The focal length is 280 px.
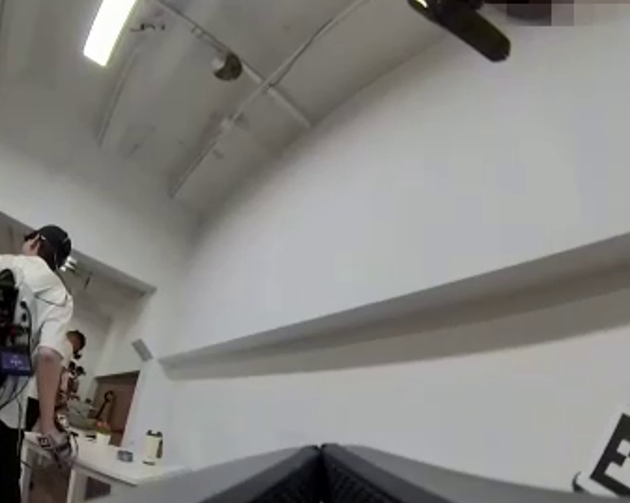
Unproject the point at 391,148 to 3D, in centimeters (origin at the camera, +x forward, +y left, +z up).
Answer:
(122.3, -33.2, 45.8)

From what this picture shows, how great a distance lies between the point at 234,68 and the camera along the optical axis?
5.160 ft

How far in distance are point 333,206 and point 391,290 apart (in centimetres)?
58.1

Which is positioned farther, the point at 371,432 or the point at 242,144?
the point at 242,144

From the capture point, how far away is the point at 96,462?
0.823m

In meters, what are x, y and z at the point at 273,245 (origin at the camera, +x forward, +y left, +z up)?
(1.493, 0.217, 0.033)

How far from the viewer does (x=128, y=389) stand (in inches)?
113.52

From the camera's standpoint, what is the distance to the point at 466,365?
2.274 ft

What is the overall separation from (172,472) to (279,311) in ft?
3.453

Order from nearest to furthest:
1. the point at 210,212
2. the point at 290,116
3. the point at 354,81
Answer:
1. the point at 354,81
2. the point at 290,116
3. the point at 210,212

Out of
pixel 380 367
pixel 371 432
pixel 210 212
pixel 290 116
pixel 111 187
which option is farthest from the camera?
pixel 210 212

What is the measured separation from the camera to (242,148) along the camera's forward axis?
2264mm

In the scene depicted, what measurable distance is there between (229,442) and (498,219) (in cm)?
146.0

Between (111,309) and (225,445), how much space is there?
509.7 centimetres

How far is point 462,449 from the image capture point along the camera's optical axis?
564mm

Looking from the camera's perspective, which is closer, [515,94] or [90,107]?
[515,94]

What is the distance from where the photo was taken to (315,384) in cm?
101.4

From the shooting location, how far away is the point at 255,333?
1189 mm

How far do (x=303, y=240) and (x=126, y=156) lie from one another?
240.0 centimetres

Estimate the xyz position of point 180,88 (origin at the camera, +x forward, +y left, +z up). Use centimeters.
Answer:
(202.6, 102.9, 132.1)

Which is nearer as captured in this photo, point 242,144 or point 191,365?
point 191,365

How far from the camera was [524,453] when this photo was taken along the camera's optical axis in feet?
1.529

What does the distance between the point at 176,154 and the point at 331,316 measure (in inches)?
95.28
